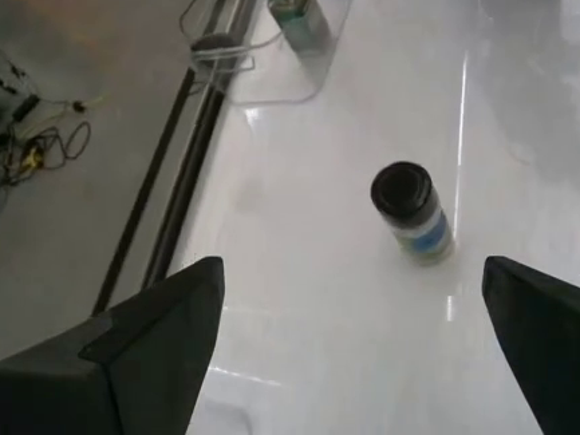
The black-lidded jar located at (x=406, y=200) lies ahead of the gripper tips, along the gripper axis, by 19cm.
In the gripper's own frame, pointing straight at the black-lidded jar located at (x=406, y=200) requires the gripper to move down.
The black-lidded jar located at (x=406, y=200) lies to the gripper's right.
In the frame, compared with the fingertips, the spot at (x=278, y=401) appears lower.
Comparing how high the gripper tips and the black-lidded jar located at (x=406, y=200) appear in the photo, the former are lower.
